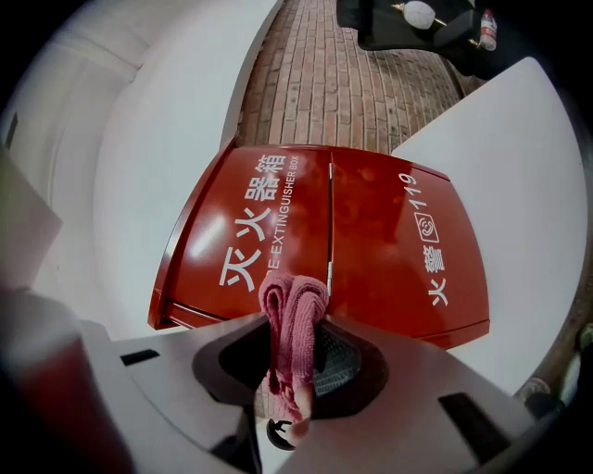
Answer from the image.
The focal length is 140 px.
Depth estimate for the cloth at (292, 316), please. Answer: 7.9 centimetres
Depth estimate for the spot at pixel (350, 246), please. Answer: 15.4 centimetres
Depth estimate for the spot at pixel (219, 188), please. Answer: 19.6 centimetres
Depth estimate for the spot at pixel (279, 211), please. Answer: 17.4 centimetres
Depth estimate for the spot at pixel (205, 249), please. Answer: 15.8 centimetres
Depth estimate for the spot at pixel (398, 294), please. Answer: 12.9 centimetres
